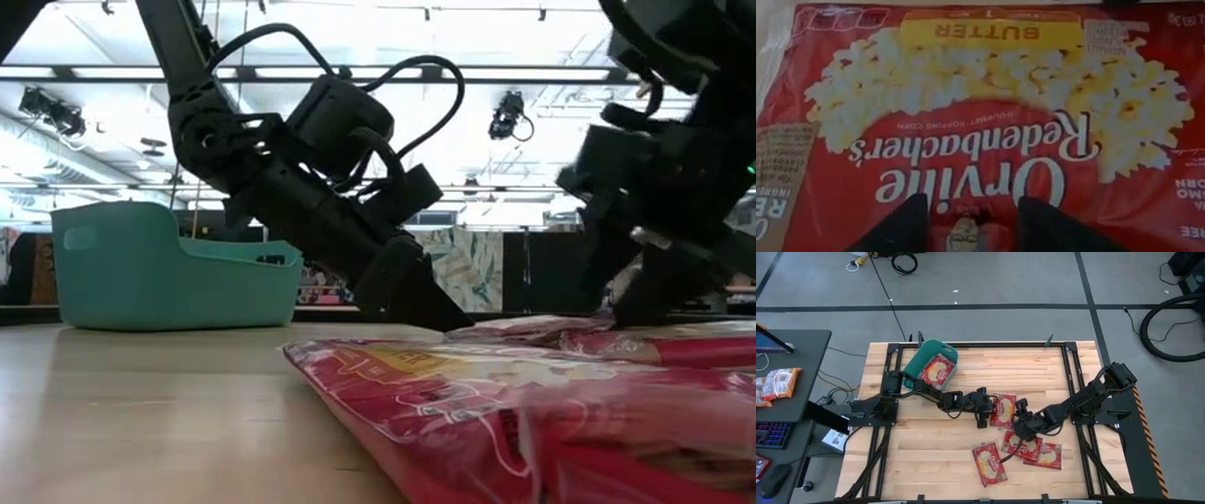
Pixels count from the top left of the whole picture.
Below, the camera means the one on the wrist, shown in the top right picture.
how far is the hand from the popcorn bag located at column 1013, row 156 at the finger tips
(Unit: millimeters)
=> 19
